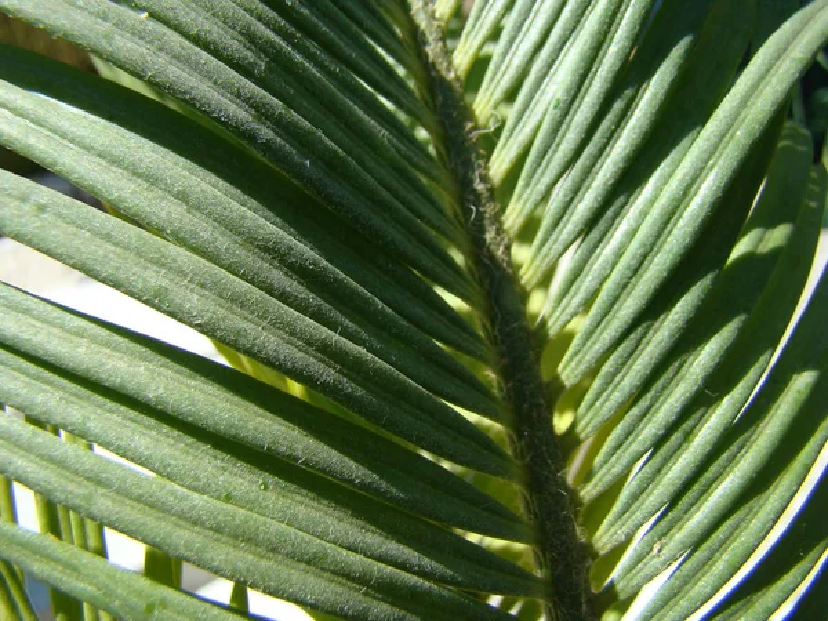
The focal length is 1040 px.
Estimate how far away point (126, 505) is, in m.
0.135
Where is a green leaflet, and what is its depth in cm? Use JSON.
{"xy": [721, 349], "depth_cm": 16.7}
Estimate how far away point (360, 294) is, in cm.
15.5
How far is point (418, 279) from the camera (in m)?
0.168
